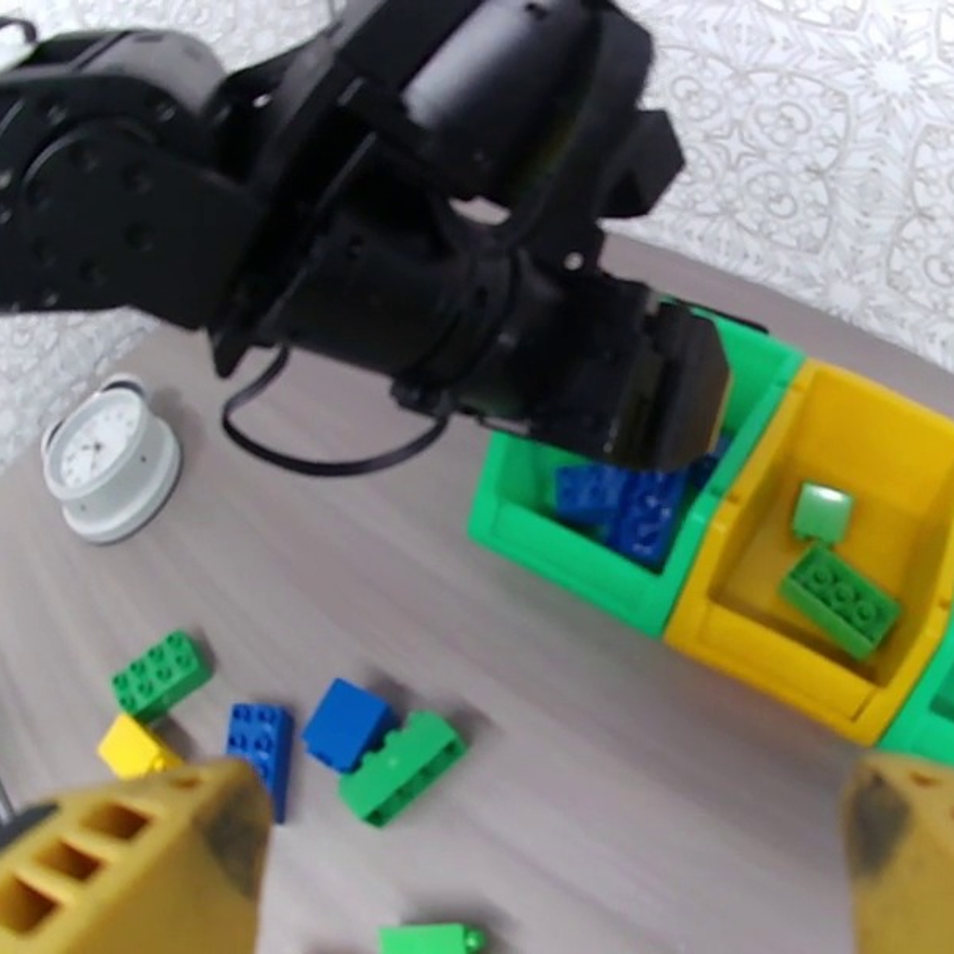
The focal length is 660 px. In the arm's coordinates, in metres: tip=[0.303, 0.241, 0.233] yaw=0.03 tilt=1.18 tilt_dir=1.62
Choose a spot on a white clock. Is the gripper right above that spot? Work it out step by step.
White clock: at (110, 458)
Where the gripper would land: (598, 893)
Offset right in the picture ≈ -0.335 m
Offset up in the picture ≈ 0.241 m
Picture right, in the arm's axes = (cos(yaw), sin(yaw)) = (cos(0.03), sin(0.03)) = (1.000, 0.030)
Picture up, in the arm's axes = (-sin(yaw), cos(yaw)) = (-0.030, 1.000)
Move = offset right · picture right + offset up · picture up = -0.335 · (1.000, 0.030) + 0.241 · (-0.030, 1.000) = (-0.342, 0.231) m
Goal = tip + move = (0.303, 0.241) + (-0.342, 0.231) = (-0.039, 0.472) m
Distance to move = √((-0.342)² + 0.231²) = 0.413 m
Lined up (within 0.02 m)? 0.413 ≥ 0.02, so no
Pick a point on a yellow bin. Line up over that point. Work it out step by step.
Yellow bin: at (882, 455)
Where the gripper would land: (598, 893)
Offset right in the picture ≈ 0.183 m
Offset up in the picture ≈ 0.225 m
Picture right, in the arm's axes = (cos(yaw), sin(yaw)) = (cos(0.03), sin(0.03)) = (1.000, 0.030)
Picture up, in the arm's axes = (-sin(yaw), cos(yaw)) = (-0.030, 1.000)
Move = offset right · picture right + offset up · picture up = 0.183 · (1.000, 0.030) + 0.225 · (-0.030, 1.000) = (0.176, 0.230) m
Goal = tip + move = (0.303, 0.241) + (0.176, 0.230) = (0.479, 0.471) m
Distance to move = √(0.176² + 0.230²) = 0.290 m
Already lined up (within 0.02 m)? 0.290 ≥ 0.02, so no
